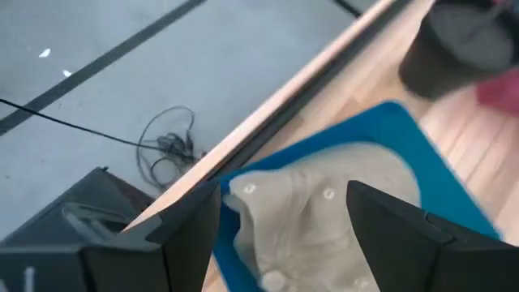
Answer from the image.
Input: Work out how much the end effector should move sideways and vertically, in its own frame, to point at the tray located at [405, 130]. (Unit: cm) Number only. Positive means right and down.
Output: 16.0, 3.0
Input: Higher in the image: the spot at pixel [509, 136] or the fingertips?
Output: the spot at pixel [509, 136]
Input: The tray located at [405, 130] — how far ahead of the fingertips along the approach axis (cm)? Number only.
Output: 20.2
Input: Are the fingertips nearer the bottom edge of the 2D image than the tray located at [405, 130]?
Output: yes
